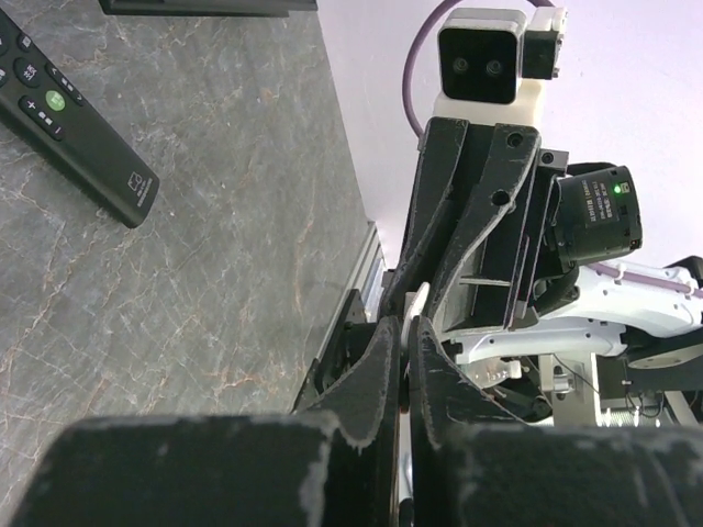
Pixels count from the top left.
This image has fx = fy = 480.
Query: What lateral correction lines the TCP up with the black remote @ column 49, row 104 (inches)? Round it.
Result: 6 inches to the left, roughly.
